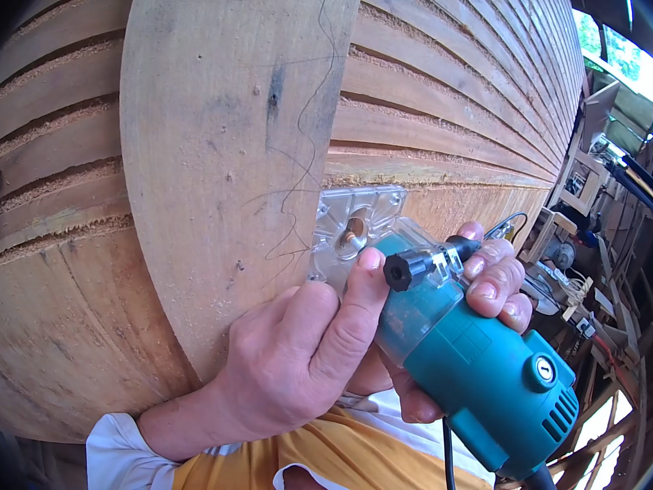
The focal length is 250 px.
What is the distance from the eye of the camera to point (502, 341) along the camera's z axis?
96 mm

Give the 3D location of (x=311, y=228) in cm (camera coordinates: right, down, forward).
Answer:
(-0.9, -1.0, 15.8)

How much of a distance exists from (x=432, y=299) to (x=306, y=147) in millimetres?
103

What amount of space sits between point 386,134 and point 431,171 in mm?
79

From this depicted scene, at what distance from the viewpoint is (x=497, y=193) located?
13.83 inches

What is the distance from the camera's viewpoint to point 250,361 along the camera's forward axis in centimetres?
12.0

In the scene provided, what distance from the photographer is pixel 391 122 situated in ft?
0.532

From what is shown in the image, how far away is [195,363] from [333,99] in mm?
215

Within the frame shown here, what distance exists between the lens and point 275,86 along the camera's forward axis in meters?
0.094

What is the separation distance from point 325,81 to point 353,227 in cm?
12.6

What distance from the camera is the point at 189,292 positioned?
133mm

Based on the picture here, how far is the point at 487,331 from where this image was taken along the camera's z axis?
102 mm

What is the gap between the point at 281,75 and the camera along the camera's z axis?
0.092 m

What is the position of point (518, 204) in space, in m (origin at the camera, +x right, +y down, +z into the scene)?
(0.469, -0.100, 0.479)

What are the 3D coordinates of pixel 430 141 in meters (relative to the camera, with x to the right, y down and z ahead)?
(0.091, -0.092, 0.195)

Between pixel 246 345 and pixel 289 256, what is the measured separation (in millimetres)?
64

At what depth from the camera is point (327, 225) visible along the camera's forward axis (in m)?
0.176
